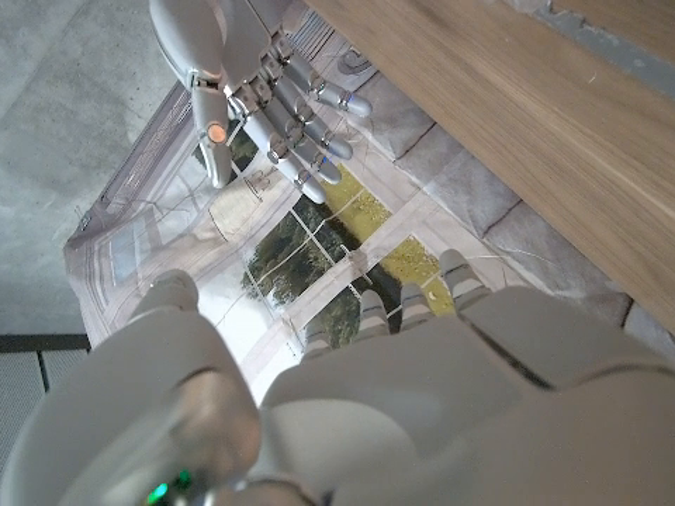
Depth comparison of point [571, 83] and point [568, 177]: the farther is point [568, 177].
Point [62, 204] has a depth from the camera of nine hundred sixty-two millimetres.
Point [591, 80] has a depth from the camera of two hundred fifty-one millimetres.
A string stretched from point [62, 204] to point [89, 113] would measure three hundred ten millimetres.
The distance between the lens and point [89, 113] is eight hundred forty-eight millimetres.
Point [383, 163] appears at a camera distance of five hundred fifty-six millimetres.
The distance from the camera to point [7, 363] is one thousand one hundred thirteen millimetres.
